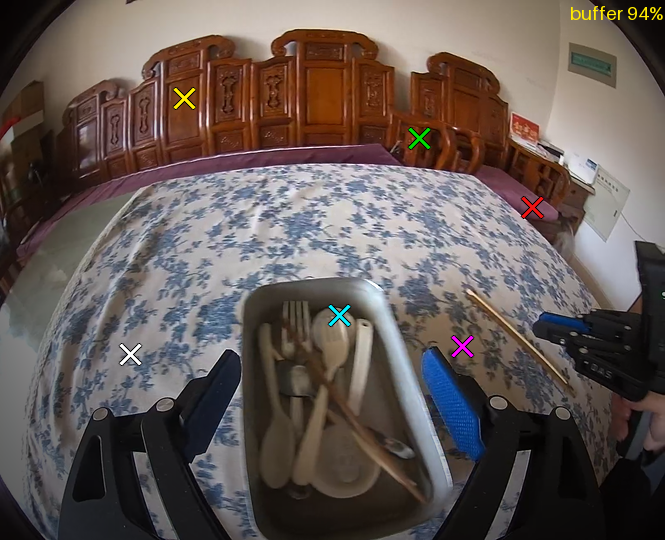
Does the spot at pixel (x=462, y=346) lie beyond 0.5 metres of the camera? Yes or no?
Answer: No
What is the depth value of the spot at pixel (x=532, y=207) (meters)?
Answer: 0.824
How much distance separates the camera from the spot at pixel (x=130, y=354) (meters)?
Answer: 0.210
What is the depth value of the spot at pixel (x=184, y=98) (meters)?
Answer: 0.860
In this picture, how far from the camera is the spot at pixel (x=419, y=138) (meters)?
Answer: 0.843
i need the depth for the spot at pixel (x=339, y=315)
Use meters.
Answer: 0.244
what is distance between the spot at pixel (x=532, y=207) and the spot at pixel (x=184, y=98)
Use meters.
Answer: 1.707
